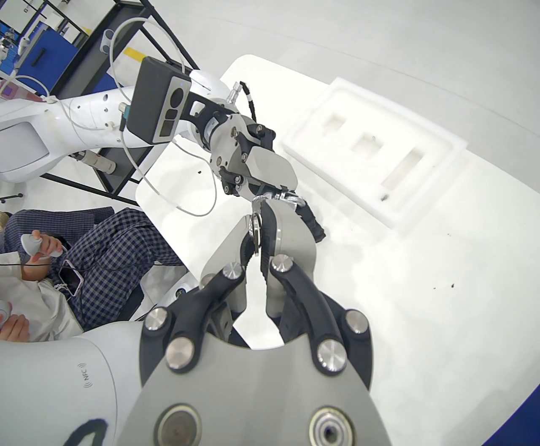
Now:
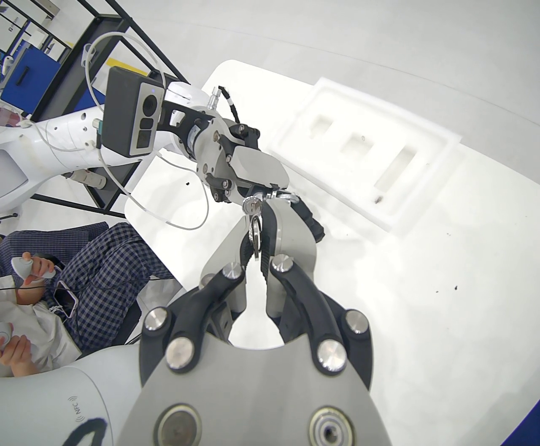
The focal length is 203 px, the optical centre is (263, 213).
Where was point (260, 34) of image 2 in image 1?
[276, 31]
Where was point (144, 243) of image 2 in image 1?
[151, 228]
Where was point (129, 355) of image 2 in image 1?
[134, 331]
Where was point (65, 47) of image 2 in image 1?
[79, 31]
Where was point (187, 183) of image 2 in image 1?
[199, 172]
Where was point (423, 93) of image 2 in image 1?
[433, 101]
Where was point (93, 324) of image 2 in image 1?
[96, 303]
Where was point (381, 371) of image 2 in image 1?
[376, 360]
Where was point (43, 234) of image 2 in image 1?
[50, 214]
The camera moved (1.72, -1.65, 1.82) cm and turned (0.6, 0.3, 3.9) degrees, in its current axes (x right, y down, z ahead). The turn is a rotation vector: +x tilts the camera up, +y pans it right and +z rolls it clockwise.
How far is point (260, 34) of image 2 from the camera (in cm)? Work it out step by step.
In image 1: (276, 31)
Lens distortion: too large to triangulate
Depth: about 142.9 cm
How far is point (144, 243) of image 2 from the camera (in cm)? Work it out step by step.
In image 1: (151, 228)
Lens distortion: small
With the camera's turn undone = (151, 228) rotated by (-0.6, -0.3, -3.9) degrees = (151, 238)
Disparity in x = 151 - 144 = 7 px, too small to triangulate
Depth: about 77.6 cm
